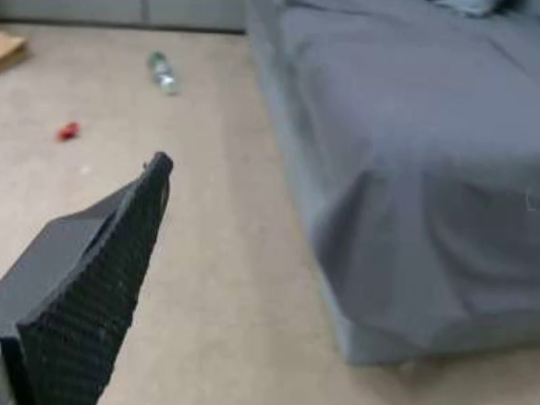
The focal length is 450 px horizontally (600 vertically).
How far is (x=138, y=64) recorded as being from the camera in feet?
5.084

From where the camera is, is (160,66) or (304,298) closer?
(304,298)

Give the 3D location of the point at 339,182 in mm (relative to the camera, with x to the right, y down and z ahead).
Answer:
(82, -17, 519)

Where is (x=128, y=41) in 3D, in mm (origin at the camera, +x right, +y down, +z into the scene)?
(-509, -442, 1724)

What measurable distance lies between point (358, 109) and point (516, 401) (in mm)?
370

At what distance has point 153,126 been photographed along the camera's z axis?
1206 mm

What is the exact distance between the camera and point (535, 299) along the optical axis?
536mm

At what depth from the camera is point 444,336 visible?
488mm

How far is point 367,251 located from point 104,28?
5.265 feet

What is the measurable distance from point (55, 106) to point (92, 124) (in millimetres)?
140

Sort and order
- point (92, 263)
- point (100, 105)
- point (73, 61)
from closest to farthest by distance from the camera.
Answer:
point (92, 263) → point (100, 105) → point (73, 61)

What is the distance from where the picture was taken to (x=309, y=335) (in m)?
0.682

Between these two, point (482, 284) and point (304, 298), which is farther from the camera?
point (304, 298)

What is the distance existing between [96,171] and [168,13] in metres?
0.960

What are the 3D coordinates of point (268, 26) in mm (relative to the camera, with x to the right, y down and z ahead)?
(0, -290, 1000)

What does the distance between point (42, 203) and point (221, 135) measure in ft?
1.389

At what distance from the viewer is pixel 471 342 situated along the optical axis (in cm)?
56.4

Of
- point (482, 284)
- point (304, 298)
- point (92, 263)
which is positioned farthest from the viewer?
point (304, 298)

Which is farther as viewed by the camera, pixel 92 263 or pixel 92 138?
pixel 92 138

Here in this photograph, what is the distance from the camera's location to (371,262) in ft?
1.641

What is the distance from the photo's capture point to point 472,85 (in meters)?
0.638

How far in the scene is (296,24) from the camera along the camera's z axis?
0.798 meters

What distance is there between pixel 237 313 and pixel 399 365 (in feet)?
0.827
